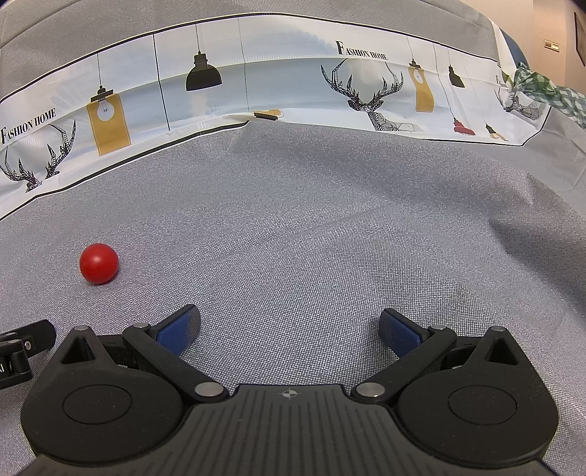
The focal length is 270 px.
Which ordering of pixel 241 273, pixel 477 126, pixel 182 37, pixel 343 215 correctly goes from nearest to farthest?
pixel 241 273, pixel 343 215, pixel 182 37, pixel 477 126

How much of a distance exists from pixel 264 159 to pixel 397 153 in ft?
0.470

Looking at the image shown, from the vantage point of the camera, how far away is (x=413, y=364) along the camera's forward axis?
2.61 inches

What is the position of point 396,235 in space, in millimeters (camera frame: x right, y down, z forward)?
(83, -8, 204)

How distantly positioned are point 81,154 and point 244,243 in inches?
14.61

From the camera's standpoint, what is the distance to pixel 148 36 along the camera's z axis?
0.287 meters

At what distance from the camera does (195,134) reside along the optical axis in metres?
0.306

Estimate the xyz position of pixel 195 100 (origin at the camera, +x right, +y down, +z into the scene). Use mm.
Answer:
(-152, -230, 373)

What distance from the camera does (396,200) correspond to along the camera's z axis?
0.243 metres

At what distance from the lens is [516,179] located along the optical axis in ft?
0.632

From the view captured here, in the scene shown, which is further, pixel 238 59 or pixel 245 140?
pixel 238 59

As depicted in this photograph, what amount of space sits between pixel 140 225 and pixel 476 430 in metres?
0.250

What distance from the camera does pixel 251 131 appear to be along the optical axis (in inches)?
12.50

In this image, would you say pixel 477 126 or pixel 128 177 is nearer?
pixel 128 177

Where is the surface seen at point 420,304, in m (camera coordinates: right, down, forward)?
(0.078, 0.036, 0.151)

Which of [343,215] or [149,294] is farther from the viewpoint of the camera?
[343,215]

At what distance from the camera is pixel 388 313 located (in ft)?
0.411

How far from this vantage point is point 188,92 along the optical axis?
1.184ft

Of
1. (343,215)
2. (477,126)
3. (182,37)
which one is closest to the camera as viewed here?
(343,215)

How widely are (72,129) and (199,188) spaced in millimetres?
299

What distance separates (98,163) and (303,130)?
0.843 ft

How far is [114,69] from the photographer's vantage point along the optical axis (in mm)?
293

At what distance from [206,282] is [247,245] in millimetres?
43
